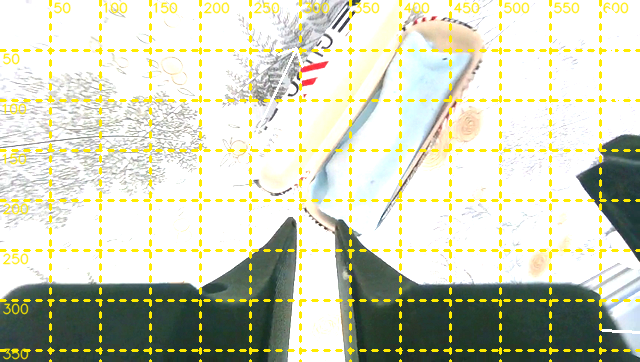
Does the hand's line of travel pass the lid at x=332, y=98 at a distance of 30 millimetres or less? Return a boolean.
True
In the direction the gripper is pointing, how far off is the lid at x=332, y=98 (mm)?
Approx. 73 millimetres.
